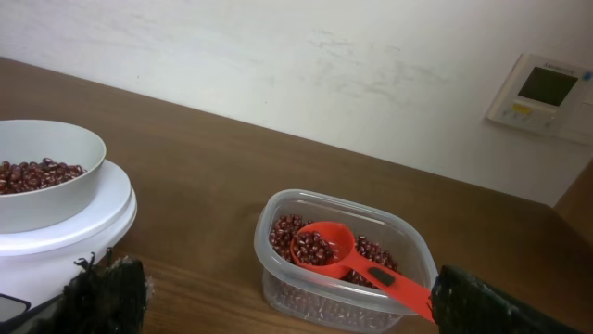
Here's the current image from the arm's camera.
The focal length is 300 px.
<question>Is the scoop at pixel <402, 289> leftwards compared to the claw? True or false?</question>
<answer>false</answer>
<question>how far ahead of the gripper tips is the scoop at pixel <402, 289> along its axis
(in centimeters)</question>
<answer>about 9.2 centimeters</answer>
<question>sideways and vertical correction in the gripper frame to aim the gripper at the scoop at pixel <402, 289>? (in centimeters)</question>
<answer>right by 8.0 centimeters, down by 10.3 centimeters</answer>
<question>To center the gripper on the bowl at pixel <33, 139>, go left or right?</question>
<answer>left</answer>
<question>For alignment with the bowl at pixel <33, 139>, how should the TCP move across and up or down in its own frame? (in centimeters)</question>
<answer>left by 25.5 centimeters, down by 2.6 centimeters</answer>
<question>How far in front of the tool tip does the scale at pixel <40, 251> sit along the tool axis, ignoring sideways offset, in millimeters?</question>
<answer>about 112 millimeters</answer>
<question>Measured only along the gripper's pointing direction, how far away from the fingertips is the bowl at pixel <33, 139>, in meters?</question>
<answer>about 0.201 meters</answer>
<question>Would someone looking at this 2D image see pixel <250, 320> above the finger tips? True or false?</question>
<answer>false</answer>
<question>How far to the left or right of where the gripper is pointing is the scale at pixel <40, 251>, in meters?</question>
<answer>left by 0.200 meters</answer>
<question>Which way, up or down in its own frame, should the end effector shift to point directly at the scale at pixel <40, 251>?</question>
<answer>down</answer>
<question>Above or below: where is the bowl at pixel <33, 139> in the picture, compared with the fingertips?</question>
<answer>above</answer>
